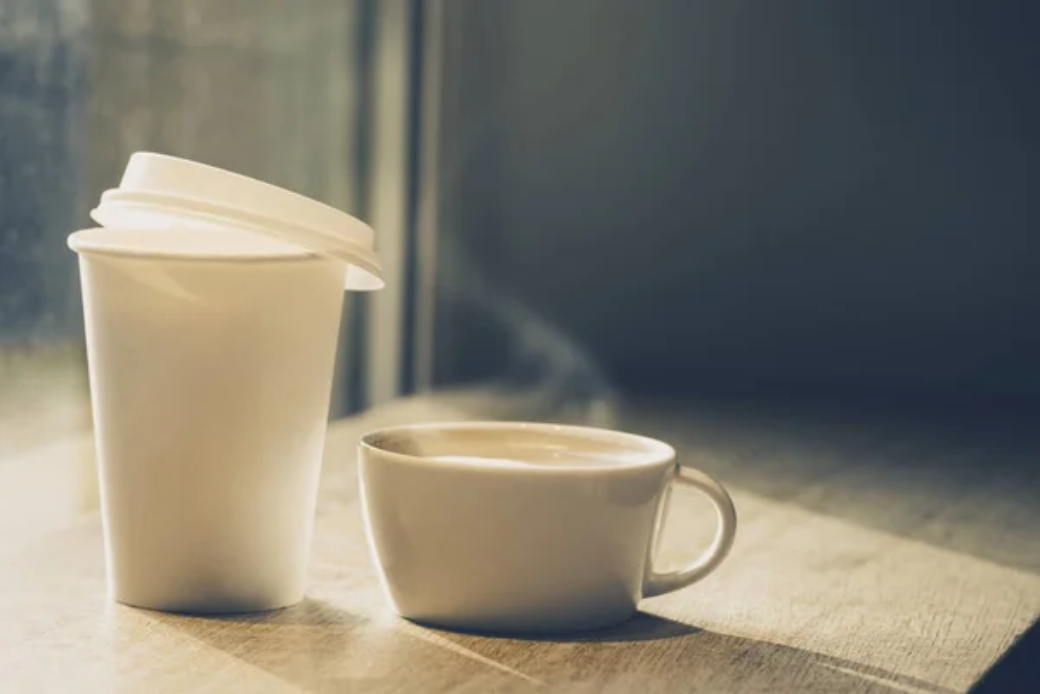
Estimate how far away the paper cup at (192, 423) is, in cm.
81.8
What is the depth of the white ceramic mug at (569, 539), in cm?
81.4
